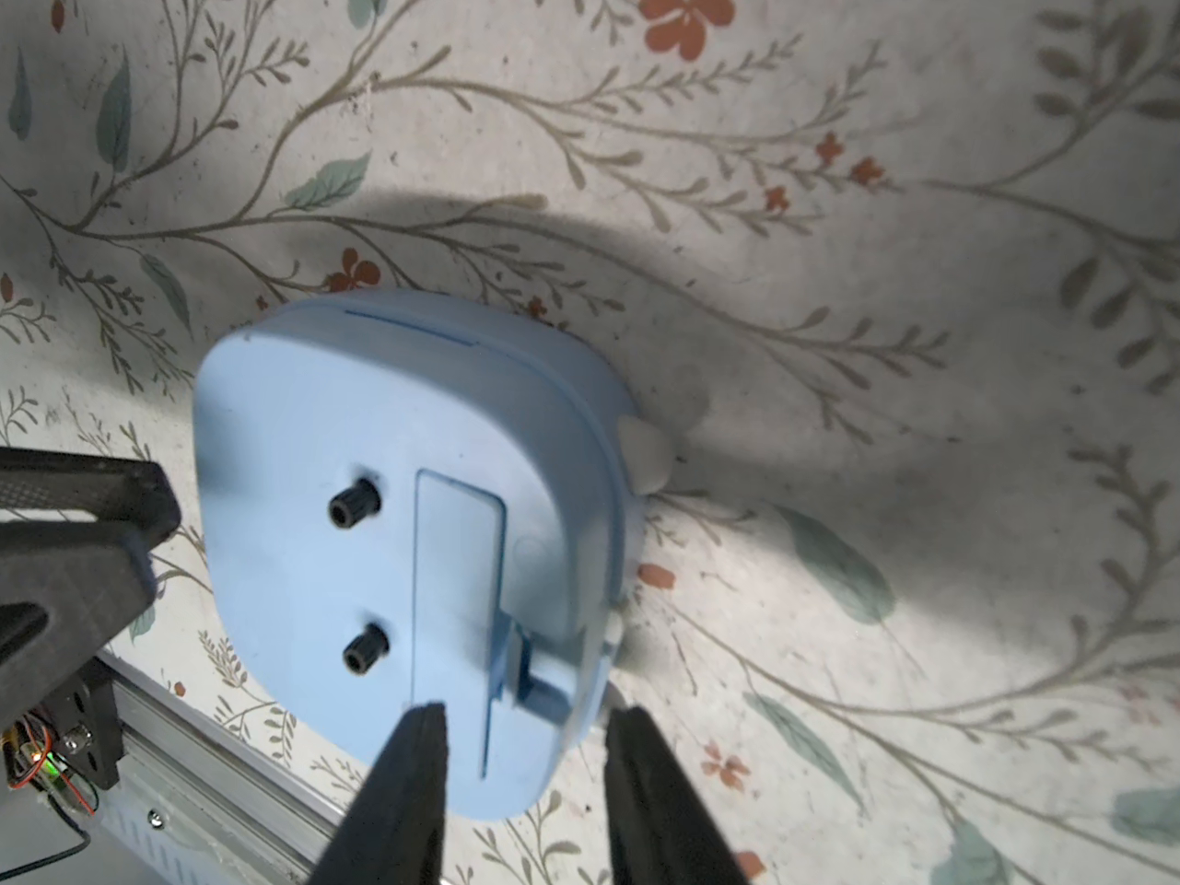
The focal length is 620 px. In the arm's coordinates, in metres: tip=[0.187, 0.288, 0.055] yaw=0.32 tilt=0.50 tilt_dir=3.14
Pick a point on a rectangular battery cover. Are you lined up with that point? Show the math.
Rectangular battery cover: pixel (453, 553)
Going straight down, the gripper lands at: (568, 683)
Gap right in the image ≈ -0.020 m
Gap up in the image ≈ 0.019 m
Image right, in the arm's axes = (cos(yaw), sin(yaw)) = (cos(0.32), sin(0.32)) = (0.949, 0.315)
Image up, in the arm's axes = (-sin(yaw), cos(yaw)) = (-0.315, 0.949)
Move = gap right × image right + gap up × image up = -0.020 × (0.949, 0.315) + 0.019 × (-0.315, 0.949) = (-0.025, 0.012) m
New position = tip + move = (0.187, 0.288) + (-0.025, 0.012) = (0.162, 0.300) m
Distance to move = √((-0.025)² + 0.012²) = 0.028 m
Lined up (within 0.02 m)? 0.028 ≥ 0.02, so no
